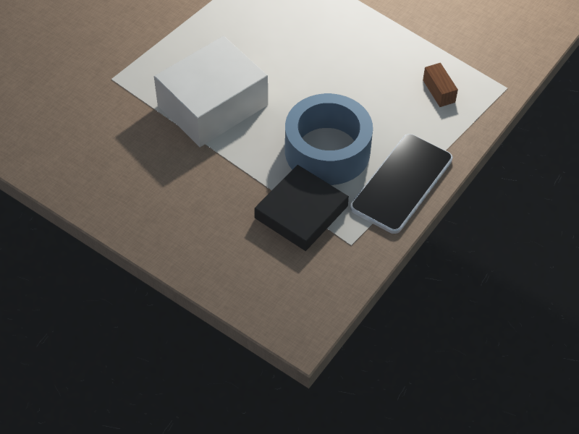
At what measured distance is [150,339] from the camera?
228.2 cm

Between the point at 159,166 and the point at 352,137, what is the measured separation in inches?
9.64

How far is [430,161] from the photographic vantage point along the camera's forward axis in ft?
4.577

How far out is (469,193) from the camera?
2503 mm

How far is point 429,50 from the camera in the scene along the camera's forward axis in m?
1.516

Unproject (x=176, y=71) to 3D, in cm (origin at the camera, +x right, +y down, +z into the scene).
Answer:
(-14.2, -18.1, 141.2)

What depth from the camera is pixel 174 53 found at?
1.508 metres

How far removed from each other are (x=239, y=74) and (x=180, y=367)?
975mm

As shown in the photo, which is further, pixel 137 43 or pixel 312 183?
pixel 137 43

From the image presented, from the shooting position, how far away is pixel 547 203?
2.489 m

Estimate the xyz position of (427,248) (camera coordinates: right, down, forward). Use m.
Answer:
(0.295, 0.067, 2.417)

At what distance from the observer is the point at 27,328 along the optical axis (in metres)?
2.294

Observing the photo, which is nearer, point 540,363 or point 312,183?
point 312,183

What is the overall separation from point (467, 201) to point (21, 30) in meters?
1.240

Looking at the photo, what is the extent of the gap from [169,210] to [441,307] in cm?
109.2

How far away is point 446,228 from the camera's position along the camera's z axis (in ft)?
8.032

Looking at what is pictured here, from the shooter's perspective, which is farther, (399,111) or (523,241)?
(523,241)
